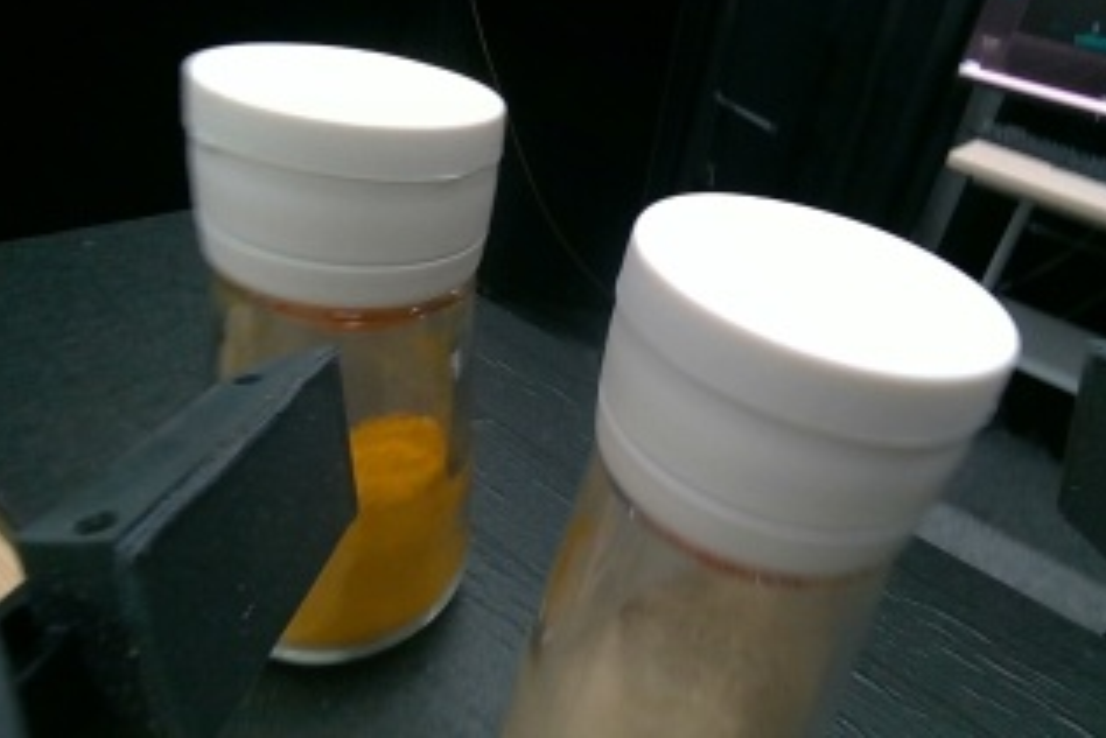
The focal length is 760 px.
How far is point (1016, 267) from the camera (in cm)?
185.0
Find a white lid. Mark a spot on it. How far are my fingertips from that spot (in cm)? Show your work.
Where the fingertips would meet: pixel (696, 362), depth ≈ 11.2 cm
White lid: pixel (344, 138), depth ≈ 12.1 cm
Ahead = object depth − fingertip depth = 12.1 − 11.2 = 0.9 cm
Right of the fingertips ≈ -5.5 cm
Down from the fingertips ≈ -3.5 cm
Straight-line distance = √(ahead² + right² + down²) = √(0.9² + (-5.5)² + (-3.5)²) = 6.6 cm
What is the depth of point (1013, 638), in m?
0.241
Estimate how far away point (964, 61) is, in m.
1.879
